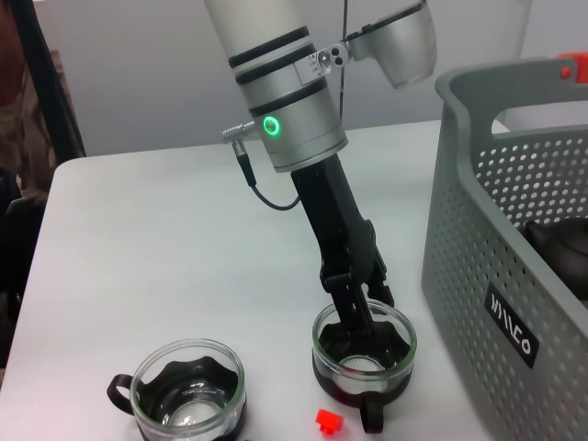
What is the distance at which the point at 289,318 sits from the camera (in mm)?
481

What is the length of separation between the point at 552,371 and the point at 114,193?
49.5 centimetres

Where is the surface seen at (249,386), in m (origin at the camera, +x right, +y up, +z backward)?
(-0.038, -0.125, -0.427)

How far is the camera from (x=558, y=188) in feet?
1.671

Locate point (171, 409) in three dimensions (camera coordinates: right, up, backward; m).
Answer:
(-0.093, -0.134, -0.404)

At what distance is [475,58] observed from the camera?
2.501 ft

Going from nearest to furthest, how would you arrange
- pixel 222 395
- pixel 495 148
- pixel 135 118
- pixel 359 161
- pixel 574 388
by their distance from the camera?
pixel 574 388
pixel 222 395
pixel 495 148
pixel 359 161
pixel 135 118

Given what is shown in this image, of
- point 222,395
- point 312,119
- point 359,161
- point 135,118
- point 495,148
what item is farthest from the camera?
point 135,118

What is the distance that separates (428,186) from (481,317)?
0.948 ft

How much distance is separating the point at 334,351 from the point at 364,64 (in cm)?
50.8

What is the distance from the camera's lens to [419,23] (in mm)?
332

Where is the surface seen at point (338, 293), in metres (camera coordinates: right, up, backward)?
(0.028, -0.050, -0.395)

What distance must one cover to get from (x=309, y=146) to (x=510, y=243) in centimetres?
13.2

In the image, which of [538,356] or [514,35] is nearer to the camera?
[538,356]

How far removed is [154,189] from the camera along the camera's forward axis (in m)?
0.643

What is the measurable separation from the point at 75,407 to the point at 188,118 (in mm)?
500

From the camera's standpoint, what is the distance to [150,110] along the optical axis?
31.85 inches

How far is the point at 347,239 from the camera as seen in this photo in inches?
15.02

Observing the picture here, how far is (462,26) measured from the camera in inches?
29.30

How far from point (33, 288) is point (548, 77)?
480mm

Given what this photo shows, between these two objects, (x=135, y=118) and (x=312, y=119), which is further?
(x=135, y=118)

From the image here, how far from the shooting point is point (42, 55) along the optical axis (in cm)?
94.7
